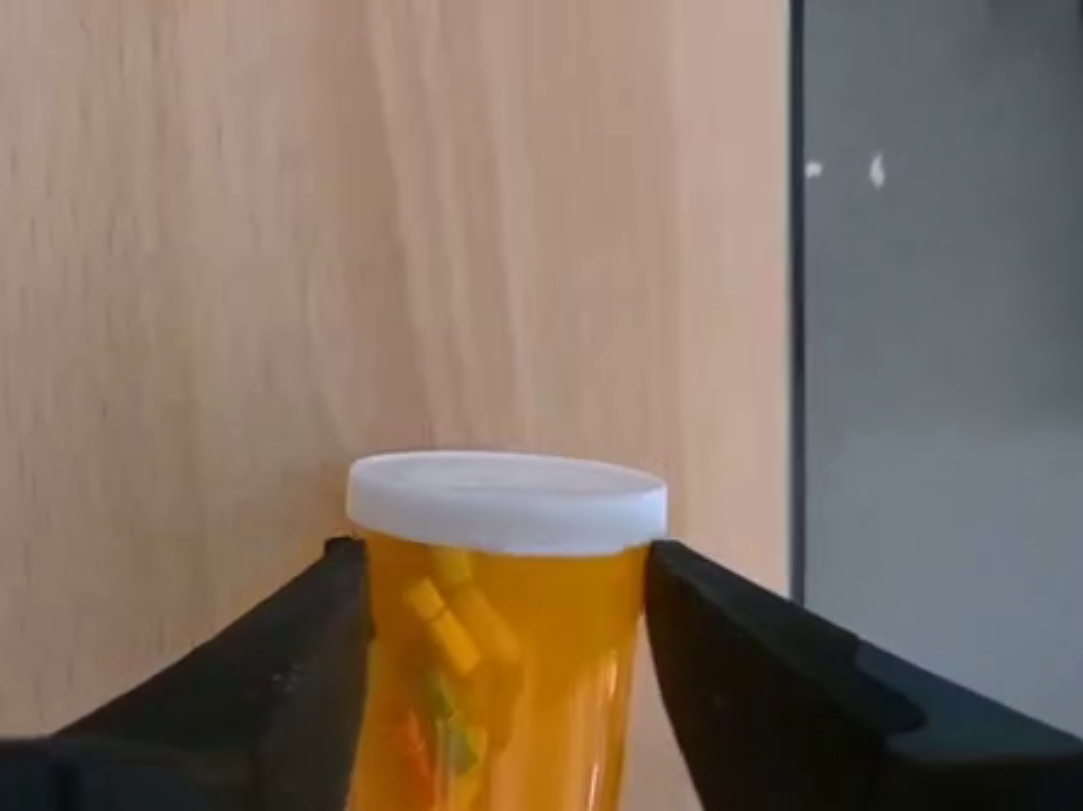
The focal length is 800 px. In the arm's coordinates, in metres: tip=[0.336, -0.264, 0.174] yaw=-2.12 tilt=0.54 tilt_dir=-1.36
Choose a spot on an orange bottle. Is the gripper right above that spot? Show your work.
Orange bottle: pixel (504, 650)
Where the gripper would land: (519, 567)
Offset right in the picture ≈ -0.008 m
Offset up in the picture ≈ -0.008 m
Picture right, in the arm's axes = (cos(yaw), sin(yaw)) = (cos(-2.12), sin(-2.12)) = (-0.522, -0.853)
Picture up, in the arm's axes = (-sin(yaw), cos(yaw)) = (0.853, -0.522)
Move = offset right · picture right + offset up · picture up = -0.008 · (-0.522, -0.853) + (-0.008) · (0.853, -0.522) = (-0.003, 0.011) m
New position = tip + move = (0.336, -0.264) + (-0.003, 0.011) = (0.333, -0.253) m
Distance to move = √((-0.003)² + 0.011²) = 0.011 m
Lined up (within 0.02 m)? 0.011 < 0.02, so yes
